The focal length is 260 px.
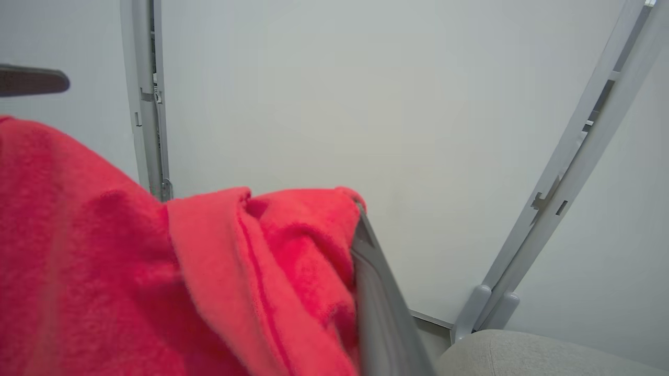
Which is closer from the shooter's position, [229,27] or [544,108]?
[544,108]

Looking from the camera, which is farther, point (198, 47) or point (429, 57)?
point (198, 47)

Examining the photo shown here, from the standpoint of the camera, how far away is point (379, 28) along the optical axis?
1.698 ft

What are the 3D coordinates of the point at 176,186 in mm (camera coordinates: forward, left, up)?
(848, 534, 69)

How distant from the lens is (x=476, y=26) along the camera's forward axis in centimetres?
47.2

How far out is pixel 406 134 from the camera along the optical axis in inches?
23.11

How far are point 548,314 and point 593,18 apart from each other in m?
0.665

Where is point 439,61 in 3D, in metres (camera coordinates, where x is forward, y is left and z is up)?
(0.513, -0.211, 0.295)

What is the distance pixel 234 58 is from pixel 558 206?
835 mm

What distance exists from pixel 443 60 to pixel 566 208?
0.418m

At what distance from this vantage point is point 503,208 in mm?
585

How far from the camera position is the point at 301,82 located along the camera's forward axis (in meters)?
0.606

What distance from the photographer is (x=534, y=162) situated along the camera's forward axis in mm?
534

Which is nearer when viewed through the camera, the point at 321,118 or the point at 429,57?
the point at 429,57

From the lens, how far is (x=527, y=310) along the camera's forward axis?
0.658m

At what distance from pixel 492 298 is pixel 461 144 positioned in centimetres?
42.2

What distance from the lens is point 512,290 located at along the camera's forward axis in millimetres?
645

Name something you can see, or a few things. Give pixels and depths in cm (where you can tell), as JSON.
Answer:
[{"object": "cloth", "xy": [156, 271]}, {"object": "grey seat", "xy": [522, 354], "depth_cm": 35.4}]
